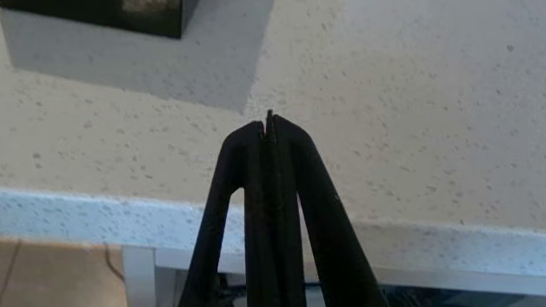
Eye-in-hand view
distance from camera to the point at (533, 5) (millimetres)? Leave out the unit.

458

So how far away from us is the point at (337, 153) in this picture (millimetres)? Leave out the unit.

317

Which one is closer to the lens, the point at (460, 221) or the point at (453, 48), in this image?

point at (460, 221)

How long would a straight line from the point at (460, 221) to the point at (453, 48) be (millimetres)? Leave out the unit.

148

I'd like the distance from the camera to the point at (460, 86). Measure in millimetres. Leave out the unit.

374

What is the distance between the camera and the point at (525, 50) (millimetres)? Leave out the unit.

413

